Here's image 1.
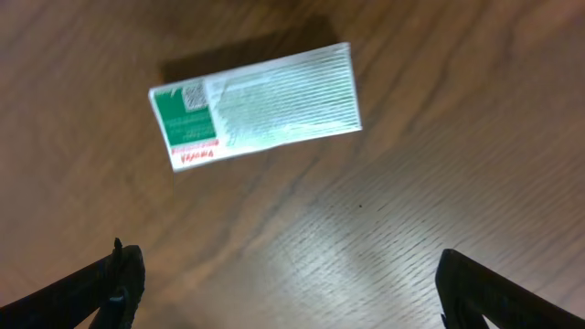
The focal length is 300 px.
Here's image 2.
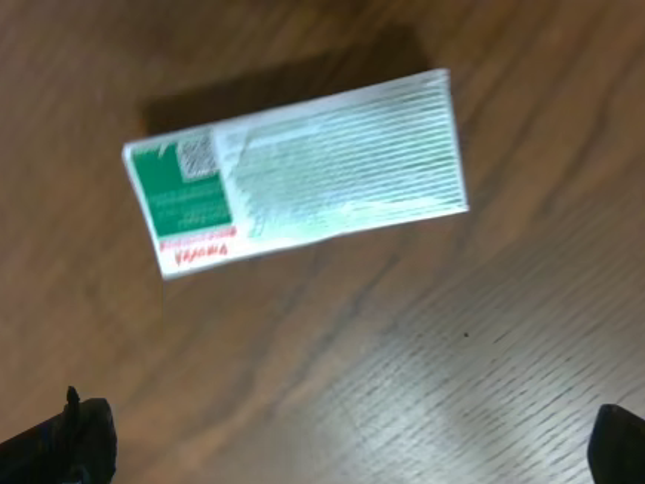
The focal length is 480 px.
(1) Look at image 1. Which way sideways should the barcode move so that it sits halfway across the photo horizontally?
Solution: Right
